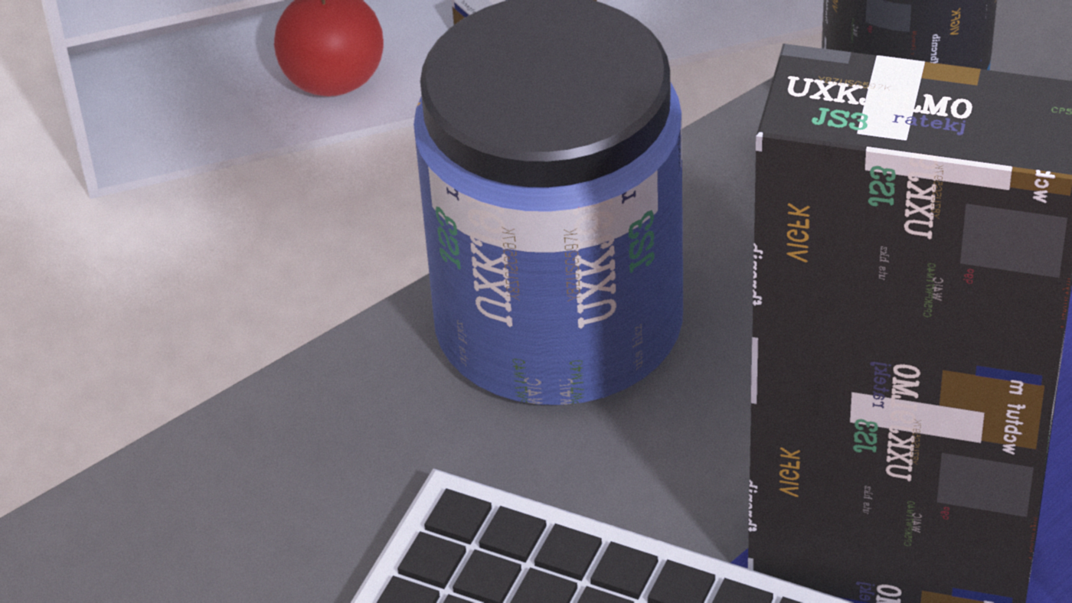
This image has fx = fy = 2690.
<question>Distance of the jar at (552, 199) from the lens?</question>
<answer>Roughly 830 mm from the viewpoint.</answer>
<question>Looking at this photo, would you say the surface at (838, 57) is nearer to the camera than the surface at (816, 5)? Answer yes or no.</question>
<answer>Yes.</answer>
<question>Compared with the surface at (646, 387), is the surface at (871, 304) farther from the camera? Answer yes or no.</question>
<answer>No.</answer>
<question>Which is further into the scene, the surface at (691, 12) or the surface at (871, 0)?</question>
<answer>I think the surface at (691, 12).</answer>
